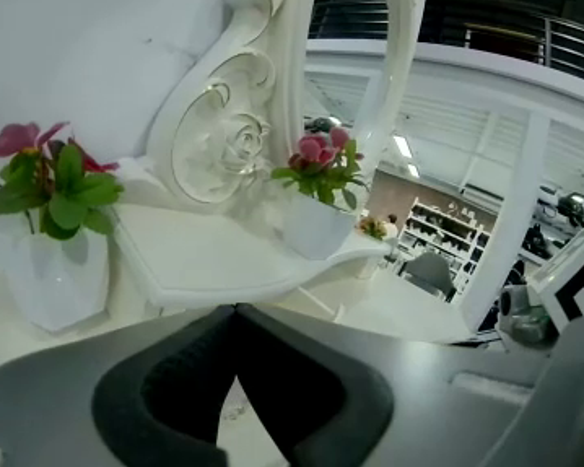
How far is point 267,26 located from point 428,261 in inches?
95.38

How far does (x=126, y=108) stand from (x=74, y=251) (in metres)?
0.141

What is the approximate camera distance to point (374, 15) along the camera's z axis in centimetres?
247.5

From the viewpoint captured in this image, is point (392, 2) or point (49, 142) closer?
point (49, 142)

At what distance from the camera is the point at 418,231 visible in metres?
6.316

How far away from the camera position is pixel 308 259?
29.4 centimetres

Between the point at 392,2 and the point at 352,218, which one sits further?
the point at 392,2

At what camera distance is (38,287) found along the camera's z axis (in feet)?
0.354

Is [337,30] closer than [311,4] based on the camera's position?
No

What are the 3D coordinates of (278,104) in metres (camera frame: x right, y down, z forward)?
(-0.012, -0.157, 0.276)

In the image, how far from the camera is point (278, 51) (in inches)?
9.21

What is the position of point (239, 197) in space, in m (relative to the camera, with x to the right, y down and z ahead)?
(-0.068, -0.046, 0.315)

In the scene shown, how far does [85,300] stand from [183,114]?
17.5 cm

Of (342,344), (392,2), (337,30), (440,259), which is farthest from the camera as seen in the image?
(337,30)

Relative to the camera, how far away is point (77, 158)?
104mm

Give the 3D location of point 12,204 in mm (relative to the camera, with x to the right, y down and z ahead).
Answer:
(-150, -8, 80)

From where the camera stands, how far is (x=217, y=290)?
0.156 m

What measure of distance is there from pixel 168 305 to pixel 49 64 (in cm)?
20.9

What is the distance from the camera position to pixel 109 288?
0.536 feet

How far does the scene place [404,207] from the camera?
5.965 metres

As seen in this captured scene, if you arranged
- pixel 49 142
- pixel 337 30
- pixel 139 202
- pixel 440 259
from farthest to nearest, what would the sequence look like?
pixel 337 30 → pixel 440 259 → pixel 139 202 → pixel 49 142

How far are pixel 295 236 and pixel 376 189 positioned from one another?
5.956 metres

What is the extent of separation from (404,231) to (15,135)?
22.818 ft
